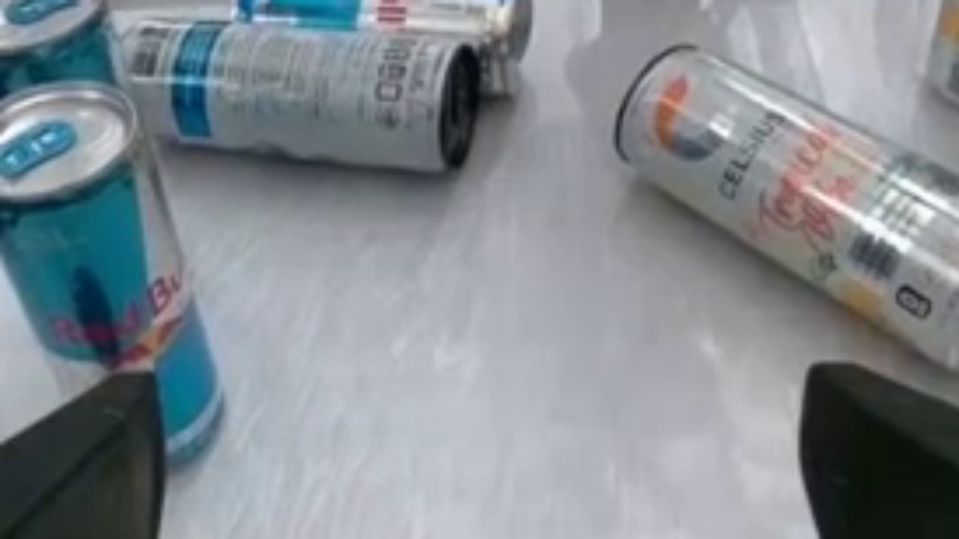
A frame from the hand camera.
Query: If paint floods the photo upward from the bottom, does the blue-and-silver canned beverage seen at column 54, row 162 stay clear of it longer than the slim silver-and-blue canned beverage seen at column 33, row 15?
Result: no
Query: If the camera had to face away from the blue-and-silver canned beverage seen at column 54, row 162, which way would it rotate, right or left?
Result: right
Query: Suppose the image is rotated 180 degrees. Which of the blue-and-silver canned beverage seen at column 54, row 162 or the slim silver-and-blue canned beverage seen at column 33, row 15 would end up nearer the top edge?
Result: the blue-and-silver canned beverage
